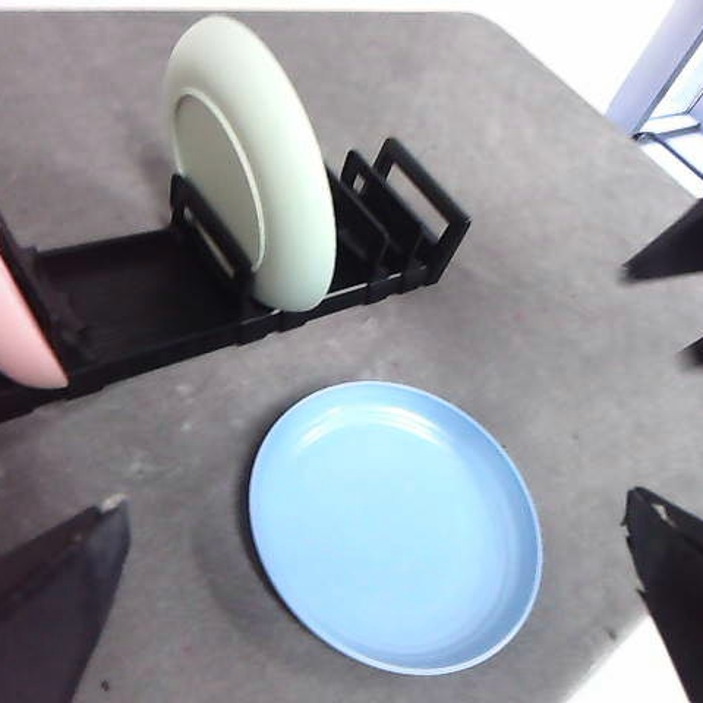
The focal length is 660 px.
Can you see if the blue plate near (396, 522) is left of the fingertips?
no
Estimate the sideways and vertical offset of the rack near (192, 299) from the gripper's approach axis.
left: 14.4 cm / down: 6.9 cm
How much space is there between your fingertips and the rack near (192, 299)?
41.7 cm
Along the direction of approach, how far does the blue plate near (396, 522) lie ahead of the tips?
27.8 cm
